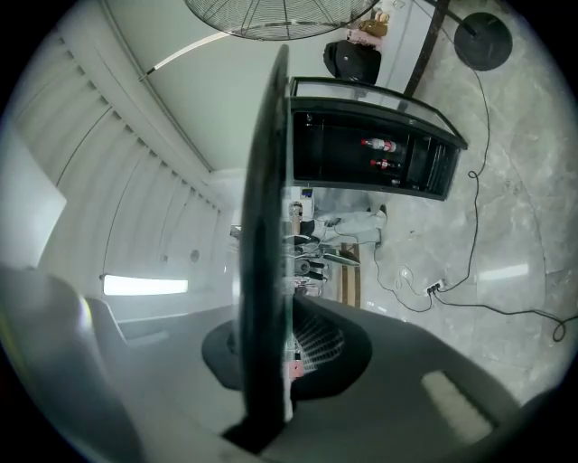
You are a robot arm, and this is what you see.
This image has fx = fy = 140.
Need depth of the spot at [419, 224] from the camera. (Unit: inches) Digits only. 34.3
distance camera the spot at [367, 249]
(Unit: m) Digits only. 1.767
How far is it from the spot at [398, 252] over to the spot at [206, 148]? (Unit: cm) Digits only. 271.9
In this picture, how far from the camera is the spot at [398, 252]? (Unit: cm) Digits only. 112.1
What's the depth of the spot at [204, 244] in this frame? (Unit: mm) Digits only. 2445
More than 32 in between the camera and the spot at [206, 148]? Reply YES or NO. YES
